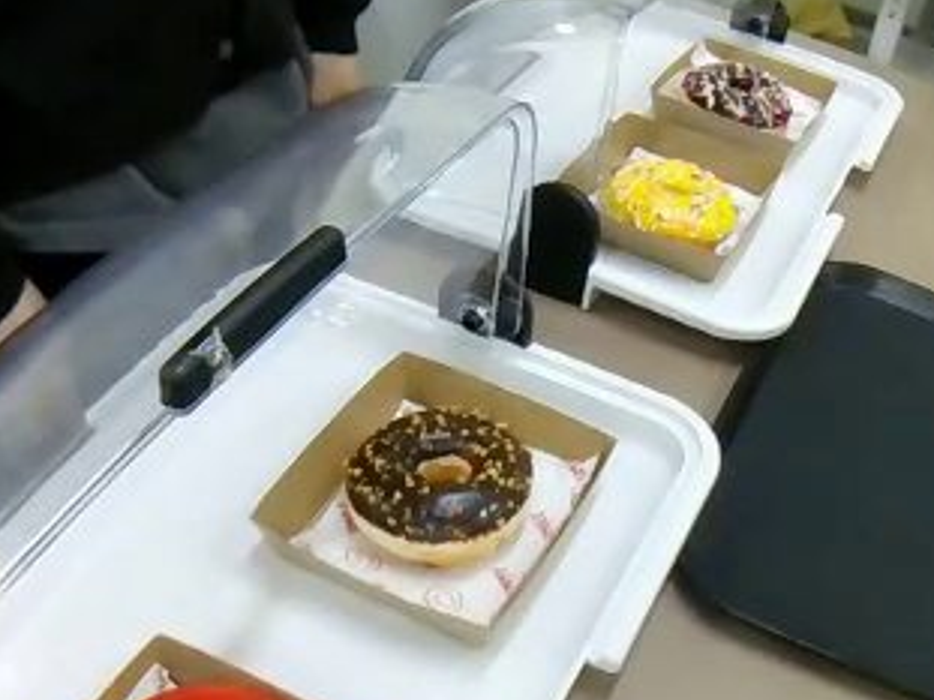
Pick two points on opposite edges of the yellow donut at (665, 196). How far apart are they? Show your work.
Real size ≈ 8.9 cm
Opposite edges: (606, 184), (733, 210)
Size in the image = √((733 - 606)² + (210 - 184)²) = 130 px
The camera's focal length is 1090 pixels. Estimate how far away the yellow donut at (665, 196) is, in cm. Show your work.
Depth = focal length · real size / size in the image = 1090 · 8.9 / 130 = 74.6 cm
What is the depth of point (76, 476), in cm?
29.4
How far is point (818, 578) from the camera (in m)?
0.570
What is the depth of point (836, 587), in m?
0.568
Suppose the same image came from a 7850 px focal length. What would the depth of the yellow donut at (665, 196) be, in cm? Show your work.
Depth = focal length · real size / size in the image = 7850 · 8.9 / 130 = 537.4 cm
